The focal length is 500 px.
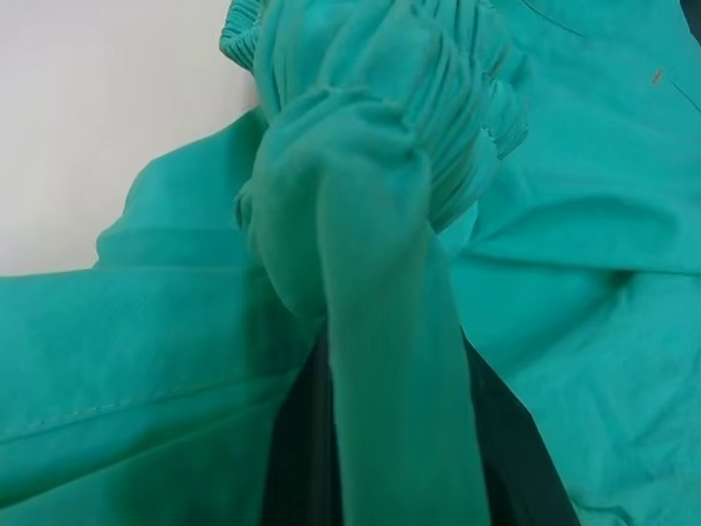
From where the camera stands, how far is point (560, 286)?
15.0cm

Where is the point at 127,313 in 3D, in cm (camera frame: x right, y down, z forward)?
(-4.6, 1.1, 10.1)

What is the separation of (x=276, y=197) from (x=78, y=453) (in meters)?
0.065

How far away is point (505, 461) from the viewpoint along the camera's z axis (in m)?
0.062

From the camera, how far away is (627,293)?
0.506ft

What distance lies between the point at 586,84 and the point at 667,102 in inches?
1.43

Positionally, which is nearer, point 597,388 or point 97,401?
point 97,401

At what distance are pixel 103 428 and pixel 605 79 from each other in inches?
8.65

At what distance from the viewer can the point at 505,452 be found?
0.063 m

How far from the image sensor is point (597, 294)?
152mm

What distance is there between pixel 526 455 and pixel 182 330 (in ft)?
0.235

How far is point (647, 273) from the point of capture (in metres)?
0.159

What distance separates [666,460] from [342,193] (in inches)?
5.27

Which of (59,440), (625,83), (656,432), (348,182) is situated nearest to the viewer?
(348,182)

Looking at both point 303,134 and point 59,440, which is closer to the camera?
point 303,134

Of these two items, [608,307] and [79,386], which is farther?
[608,307]

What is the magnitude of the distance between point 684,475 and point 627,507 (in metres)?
0.019

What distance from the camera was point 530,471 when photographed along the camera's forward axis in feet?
0.201

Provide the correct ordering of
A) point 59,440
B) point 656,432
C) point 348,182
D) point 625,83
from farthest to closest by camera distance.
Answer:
1. point 625,83
2. point 656,432
3. point 59,440
4. point 348,182

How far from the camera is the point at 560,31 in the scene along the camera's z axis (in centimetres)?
20.9

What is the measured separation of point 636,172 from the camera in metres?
0.177

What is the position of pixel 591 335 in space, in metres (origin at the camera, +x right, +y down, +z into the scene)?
(0.071, 0.021, 0.146)

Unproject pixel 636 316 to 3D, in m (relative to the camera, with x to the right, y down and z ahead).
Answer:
(0.088, 0.016, 0.151)
